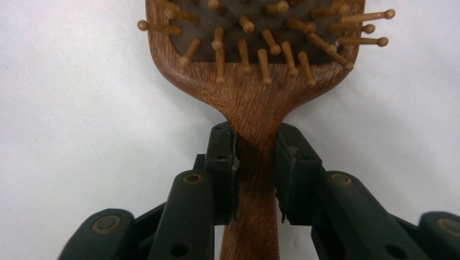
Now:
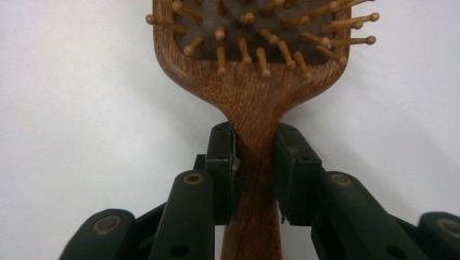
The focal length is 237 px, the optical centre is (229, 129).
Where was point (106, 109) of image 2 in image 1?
[67, 68]
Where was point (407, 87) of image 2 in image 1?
[447, 44]
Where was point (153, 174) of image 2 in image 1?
[129, 146]
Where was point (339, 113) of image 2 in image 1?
[353, 77]
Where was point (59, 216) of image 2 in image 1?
[29, 188]
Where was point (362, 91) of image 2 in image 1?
[387, 49]
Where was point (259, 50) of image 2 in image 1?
moved
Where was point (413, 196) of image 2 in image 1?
[424, 175]
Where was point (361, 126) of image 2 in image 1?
[378, 94]
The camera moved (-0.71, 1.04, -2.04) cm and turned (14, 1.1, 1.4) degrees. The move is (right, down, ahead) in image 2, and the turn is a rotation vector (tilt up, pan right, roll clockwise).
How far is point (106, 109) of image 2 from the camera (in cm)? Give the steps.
Same point in image 1: (67, 68)
Lens distortion: small
Without the rotation = (67, 68) rotated by (-14, -1.1, -1.4) degrees = (65, 131)
Disparity in x = 65 - 106 = -41 px
Pixels from centre = 65 - 229 = -164 px
Depth = (focal length * move right - pixels from centre * move ahead) / disparity = (237 * (-0.71) - (-164) * (-2.04)) / (-41) = (-168.27 - 334.56) / (-41) = -502.83 / (-41) = 12.3 cm
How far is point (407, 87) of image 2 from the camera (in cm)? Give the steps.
Same point in image 1: (447, 44)
Lens distortion: small
Without the rotation = (447, 44) rotated by (-14, -1.1, -1.4) degrees = (426, 101)
Disparity in x = 426 - 407 = 19 px
Pixels from centre = 426 - 229 = 197 px
Depth = (focal length * move right - pixels from centre * move ahead) / disparity = (237 * (-0.71) - 197 * (-2.04)) / 19 = (-168.27 - (-401.88)) / 19 = 233.61 / 19 = 12.3 cm
